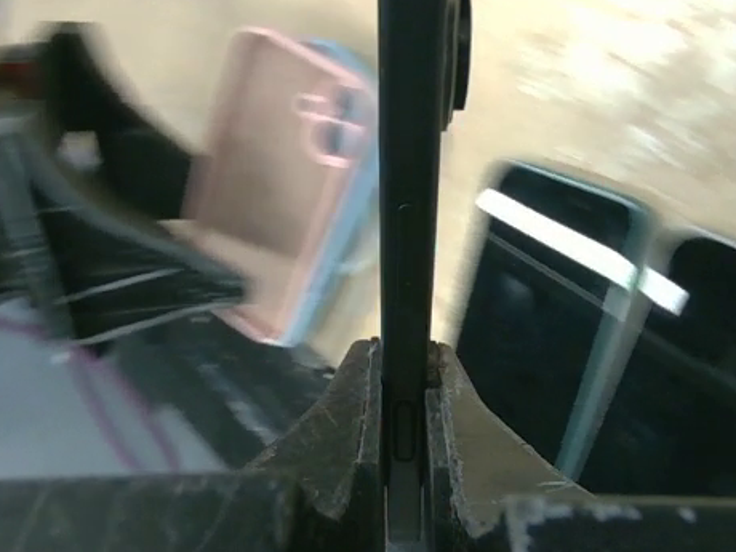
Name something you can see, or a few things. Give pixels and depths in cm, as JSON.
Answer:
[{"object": "phone", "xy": [413, 120], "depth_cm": 8.2}]

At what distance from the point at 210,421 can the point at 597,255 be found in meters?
0.286

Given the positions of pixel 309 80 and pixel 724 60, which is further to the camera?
pixel 309 80

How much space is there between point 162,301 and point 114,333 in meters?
0.026

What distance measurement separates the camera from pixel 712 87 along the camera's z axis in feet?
0.771

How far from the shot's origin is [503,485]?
0.075 m

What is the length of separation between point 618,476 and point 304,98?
0.219 meters

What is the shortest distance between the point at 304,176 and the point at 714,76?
18.9 centimetres

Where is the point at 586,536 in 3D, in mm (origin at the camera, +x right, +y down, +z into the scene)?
(10, 12, 32)

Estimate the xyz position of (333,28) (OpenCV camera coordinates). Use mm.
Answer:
(-17, -125, 352)

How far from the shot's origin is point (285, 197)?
1.157 ft

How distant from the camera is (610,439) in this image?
0.267 m

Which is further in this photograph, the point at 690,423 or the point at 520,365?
the point at 520,365

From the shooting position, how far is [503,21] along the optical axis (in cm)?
28.7

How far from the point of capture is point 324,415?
0.333ft

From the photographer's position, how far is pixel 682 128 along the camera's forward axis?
0.243 metres

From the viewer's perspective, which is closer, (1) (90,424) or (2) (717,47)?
(2) (717,47)

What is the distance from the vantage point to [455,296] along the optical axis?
31.8 cm
